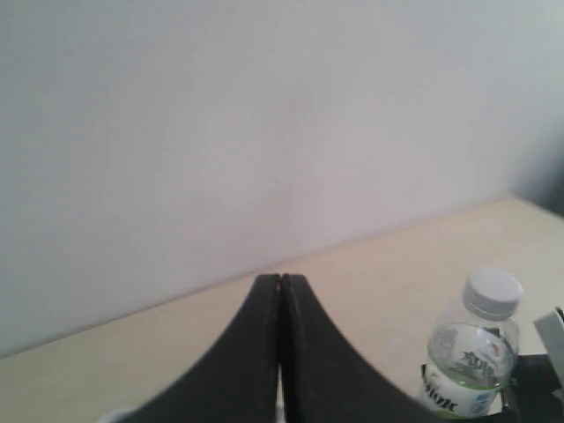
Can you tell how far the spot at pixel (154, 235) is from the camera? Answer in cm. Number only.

56.7

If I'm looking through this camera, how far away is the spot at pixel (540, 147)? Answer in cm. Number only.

93.4

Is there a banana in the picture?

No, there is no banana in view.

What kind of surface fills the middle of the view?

It is a plain, light tan surface, like a tabletop.

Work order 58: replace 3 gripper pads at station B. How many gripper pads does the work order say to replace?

The work order says to replace 3 gripper pads.

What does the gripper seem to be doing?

Handling a clear plastic bottle

